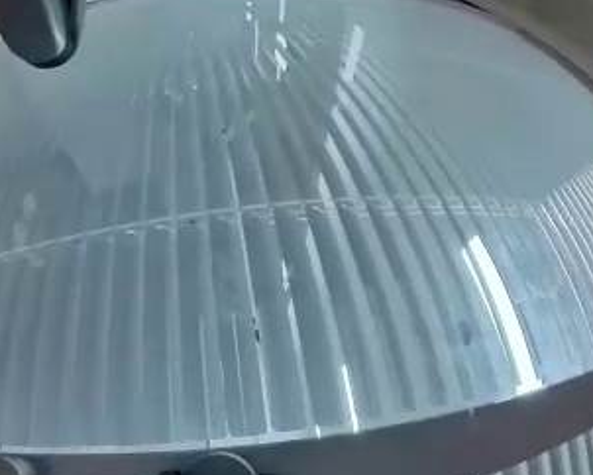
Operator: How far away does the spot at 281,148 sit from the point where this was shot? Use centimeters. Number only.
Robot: 25.9
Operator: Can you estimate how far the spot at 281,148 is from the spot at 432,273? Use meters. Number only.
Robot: 0.152
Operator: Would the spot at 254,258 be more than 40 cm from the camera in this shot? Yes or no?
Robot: No
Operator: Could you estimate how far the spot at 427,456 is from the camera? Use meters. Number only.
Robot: 0.107
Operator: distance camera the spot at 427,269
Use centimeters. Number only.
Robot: 19.6
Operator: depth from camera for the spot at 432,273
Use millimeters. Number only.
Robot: 195
